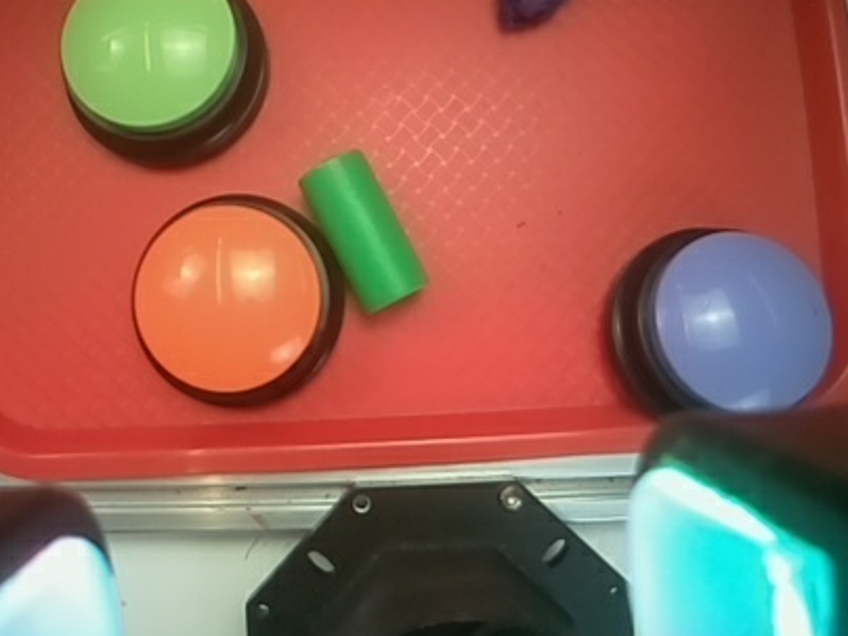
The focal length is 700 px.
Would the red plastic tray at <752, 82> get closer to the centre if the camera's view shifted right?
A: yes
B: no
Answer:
A
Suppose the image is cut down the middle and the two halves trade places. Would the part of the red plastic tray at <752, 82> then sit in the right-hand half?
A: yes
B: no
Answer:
B
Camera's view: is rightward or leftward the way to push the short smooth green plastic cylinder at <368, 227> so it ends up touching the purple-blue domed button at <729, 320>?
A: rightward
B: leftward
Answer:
A
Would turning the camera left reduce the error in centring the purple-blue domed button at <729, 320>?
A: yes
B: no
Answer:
B
